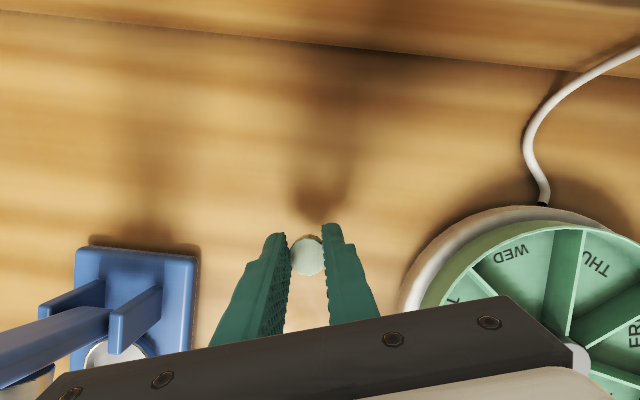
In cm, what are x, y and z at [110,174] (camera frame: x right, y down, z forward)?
(-15.3, -1.9, 21.7)

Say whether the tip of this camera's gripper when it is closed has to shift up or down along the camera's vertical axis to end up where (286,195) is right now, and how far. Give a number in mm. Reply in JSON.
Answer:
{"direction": "up", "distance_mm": 32}

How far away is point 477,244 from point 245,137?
0.171 metres

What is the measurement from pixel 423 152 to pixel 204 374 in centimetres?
19.4

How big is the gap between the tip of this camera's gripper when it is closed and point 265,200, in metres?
0.054

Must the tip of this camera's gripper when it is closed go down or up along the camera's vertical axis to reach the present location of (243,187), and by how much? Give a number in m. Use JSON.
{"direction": "up", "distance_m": 0.038}

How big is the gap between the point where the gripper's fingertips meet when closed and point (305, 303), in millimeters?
63

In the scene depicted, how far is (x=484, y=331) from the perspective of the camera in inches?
2.40

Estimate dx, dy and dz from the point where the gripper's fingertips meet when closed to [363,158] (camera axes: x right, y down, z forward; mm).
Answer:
(40, -58, 31)

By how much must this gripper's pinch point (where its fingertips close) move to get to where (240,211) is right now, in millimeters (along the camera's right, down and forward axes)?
(-50, -20, 35)

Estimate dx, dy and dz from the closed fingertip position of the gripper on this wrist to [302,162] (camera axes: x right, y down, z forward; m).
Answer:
(-0.004, -0.056, 0.032)

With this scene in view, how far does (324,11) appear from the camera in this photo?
0.166 meters

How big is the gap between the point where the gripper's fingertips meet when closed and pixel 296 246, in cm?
0.8

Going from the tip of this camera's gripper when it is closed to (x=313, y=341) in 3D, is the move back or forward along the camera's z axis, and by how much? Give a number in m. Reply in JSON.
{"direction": "back", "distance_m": 0.116}

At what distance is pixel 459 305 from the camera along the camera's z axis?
70mm

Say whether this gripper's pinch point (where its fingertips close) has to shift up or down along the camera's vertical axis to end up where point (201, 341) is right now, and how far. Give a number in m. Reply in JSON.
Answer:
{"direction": "down", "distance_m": 0.079}

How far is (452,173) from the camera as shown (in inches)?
8.47

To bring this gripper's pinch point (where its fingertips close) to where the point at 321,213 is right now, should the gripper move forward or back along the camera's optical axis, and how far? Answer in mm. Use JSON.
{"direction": "forward", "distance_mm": 34}

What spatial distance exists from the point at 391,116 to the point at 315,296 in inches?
5.64

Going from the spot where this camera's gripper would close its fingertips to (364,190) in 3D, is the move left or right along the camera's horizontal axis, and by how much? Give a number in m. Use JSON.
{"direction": "right", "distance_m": 0.041}
